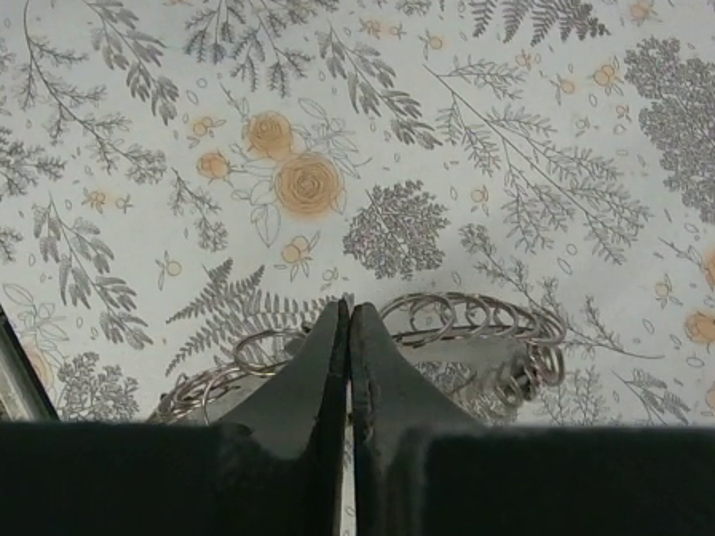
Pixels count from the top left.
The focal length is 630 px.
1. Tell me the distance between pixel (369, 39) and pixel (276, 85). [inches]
about 2.7 inches
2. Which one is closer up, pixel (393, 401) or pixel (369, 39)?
pixel (393, 401)
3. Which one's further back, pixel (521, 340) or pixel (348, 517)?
pixel (521, 340)
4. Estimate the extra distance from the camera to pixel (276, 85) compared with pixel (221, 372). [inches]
about 2.1 inches
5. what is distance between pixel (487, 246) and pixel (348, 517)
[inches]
about 11.6 inches
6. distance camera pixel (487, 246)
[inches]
about 14.2 inches
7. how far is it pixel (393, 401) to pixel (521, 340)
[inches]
about 10.6 inches
